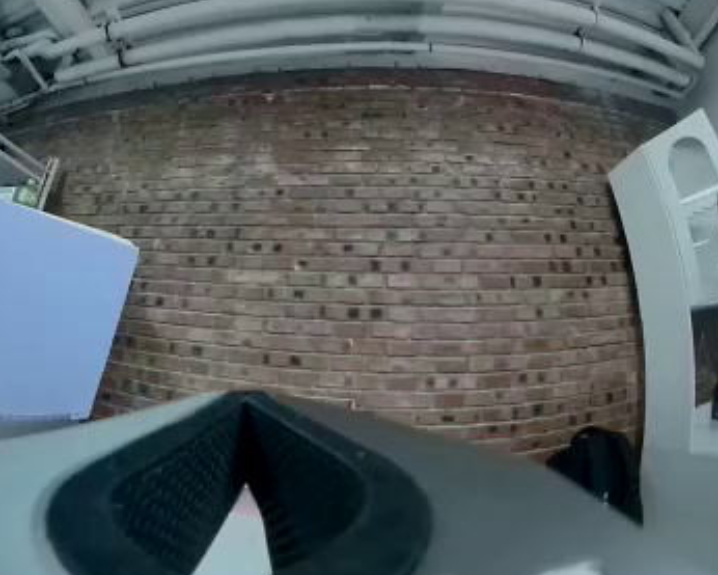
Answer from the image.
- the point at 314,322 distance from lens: 111.7 centimetres.
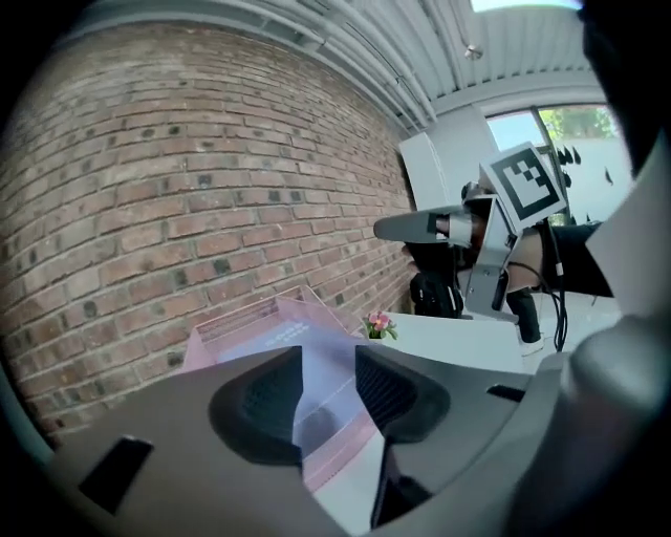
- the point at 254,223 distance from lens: 41.1 centimetres.
